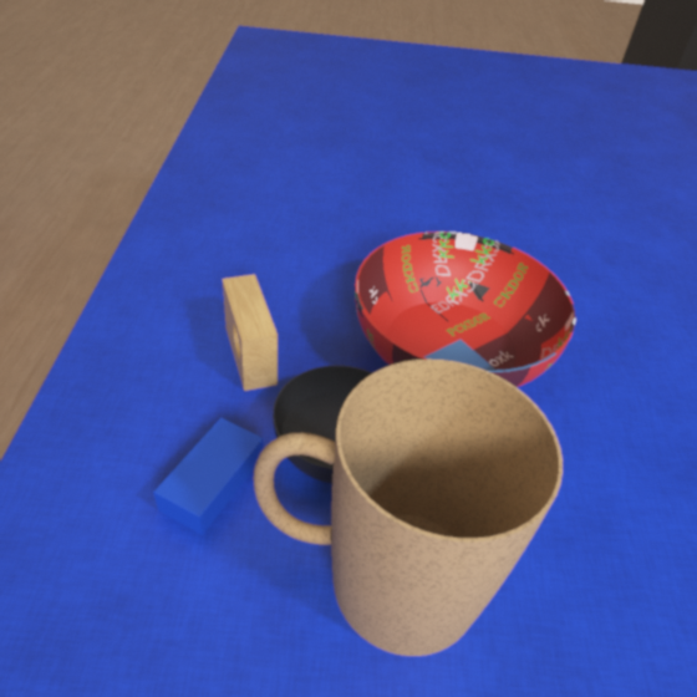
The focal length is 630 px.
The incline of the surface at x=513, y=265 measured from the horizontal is 78 deg.
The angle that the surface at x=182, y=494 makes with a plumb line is 90 deg.
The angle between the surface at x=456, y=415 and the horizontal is 88 deg.
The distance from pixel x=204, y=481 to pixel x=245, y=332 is 4.1 inches.
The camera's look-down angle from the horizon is 44 deg.
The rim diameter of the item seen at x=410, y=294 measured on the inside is 6.2 inches.
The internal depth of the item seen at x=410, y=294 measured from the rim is 2.0 inches.
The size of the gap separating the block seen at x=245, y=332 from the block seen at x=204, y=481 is 1.7 inches.
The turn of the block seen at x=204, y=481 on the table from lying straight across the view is 62 deg.
